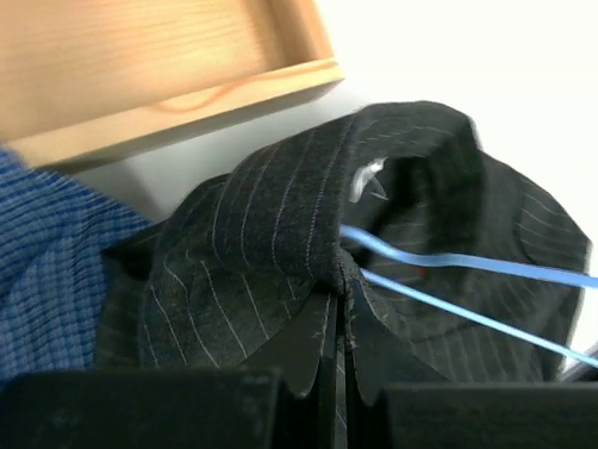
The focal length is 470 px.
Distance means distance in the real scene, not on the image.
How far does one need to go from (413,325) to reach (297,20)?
0.729 ft

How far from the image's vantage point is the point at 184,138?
1.051ft

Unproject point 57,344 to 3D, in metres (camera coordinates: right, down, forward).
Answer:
(-0.142, 0.071, 0.283)

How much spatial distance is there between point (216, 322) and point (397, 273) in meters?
0.176

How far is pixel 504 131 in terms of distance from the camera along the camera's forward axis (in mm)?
427

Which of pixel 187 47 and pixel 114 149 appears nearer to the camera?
pixel 114 149

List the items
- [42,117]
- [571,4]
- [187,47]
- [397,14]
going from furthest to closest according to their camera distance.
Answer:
1. [571,4]
2. [397,14]
3. [187,47]
4. [42,117]

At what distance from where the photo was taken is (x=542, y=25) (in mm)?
452

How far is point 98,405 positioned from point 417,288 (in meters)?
0.313

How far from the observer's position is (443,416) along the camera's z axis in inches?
1.24

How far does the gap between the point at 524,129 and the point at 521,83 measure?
0.045 meters

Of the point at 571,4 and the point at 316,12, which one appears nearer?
the point at 316,12

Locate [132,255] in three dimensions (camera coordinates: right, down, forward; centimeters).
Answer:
(-9.6, 1.8, 27.9)

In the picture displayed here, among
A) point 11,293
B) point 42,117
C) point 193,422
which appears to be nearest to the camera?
point 193,422

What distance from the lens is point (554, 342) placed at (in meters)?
0.350

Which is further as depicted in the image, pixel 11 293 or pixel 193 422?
pixel 11 293

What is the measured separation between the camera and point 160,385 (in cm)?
3.5

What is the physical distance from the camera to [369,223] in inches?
13.20

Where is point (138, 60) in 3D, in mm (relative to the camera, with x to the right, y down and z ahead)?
(-105, -108, 316)

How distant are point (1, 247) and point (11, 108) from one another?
0.089 metres

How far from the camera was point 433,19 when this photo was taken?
1.329 feet

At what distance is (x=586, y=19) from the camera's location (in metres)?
0.477

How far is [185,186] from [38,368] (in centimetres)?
14.0
